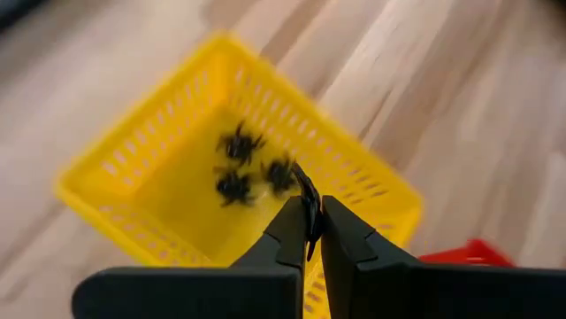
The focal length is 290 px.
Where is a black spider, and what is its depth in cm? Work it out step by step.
Location: (233, 184)
Endpoints: (215, 187), (249, 185)
Size in pixels = √((249 - 215)² + (187 - 185)²) = 34 px
Physical size ≈ 2.2 cm
Depth = focal length · physical size / size in pixels = 290 · 2.2 / 34 = 18.8 cm
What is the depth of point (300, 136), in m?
0.18
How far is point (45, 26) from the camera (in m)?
0.18
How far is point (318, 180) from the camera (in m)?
0.20
